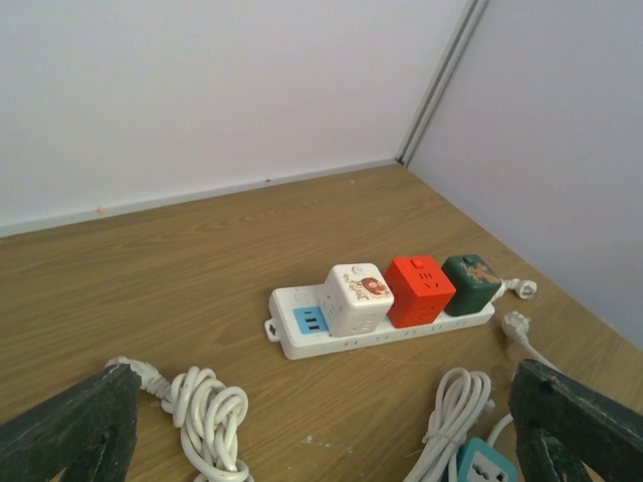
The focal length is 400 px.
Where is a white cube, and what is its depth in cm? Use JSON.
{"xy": [354, 296], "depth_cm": 38.9}
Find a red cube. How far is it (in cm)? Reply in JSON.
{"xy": [423, 290], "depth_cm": 42.5}
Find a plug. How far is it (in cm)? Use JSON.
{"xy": [480, 462], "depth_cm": 35.9}
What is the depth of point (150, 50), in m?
0.427
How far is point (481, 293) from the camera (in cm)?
47.2
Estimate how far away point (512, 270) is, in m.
0.677
